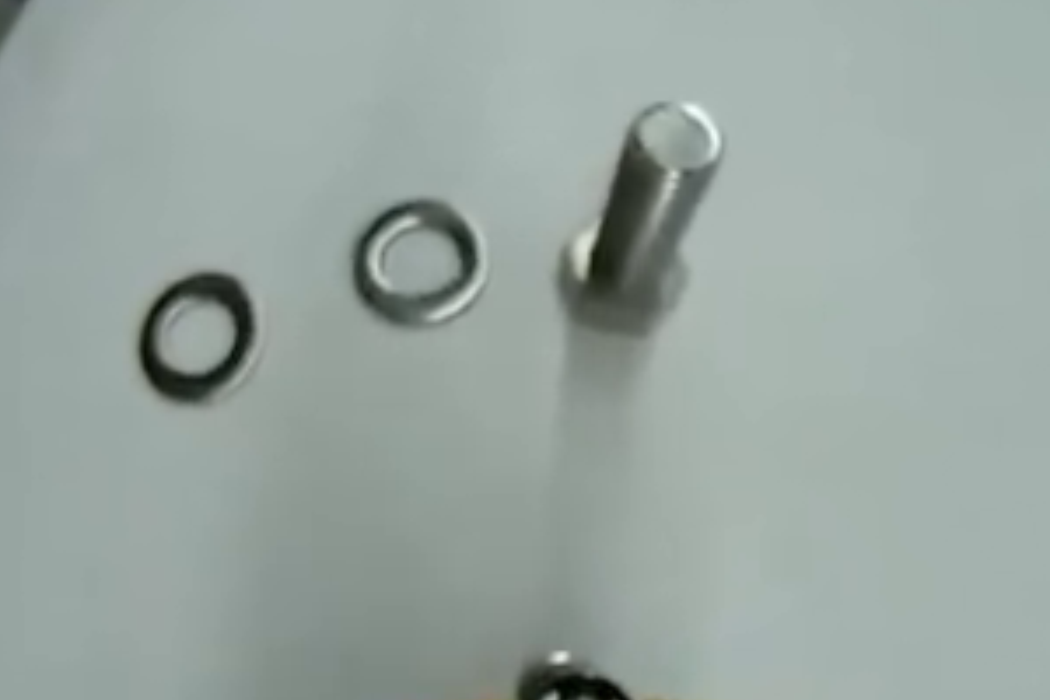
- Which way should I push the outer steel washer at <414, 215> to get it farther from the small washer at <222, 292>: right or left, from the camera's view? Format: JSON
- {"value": "right"}
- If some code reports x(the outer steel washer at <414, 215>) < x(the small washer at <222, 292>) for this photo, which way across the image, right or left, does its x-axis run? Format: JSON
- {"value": "left"}
